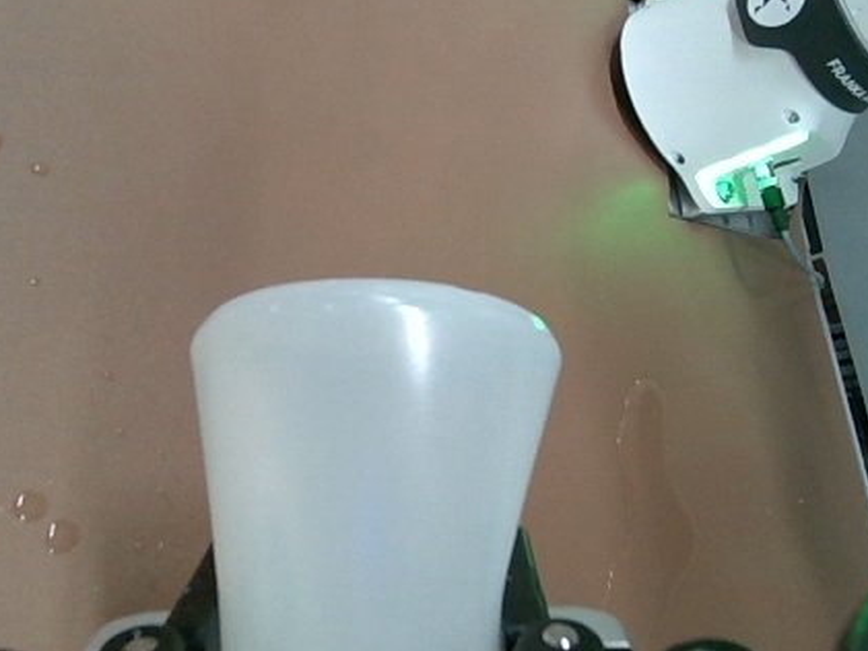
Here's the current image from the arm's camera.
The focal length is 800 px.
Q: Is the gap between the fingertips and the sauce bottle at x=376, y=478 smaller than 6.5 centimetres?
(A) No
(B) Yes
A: (B) Yes
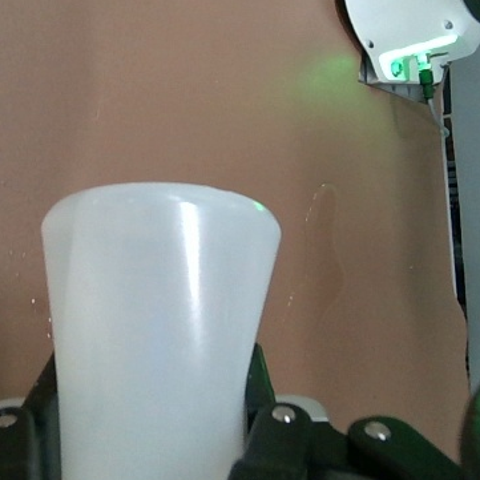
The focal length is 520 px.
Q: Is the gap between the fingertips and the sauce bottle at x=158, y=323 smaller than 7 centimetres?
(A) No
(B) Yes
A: (B) Yes
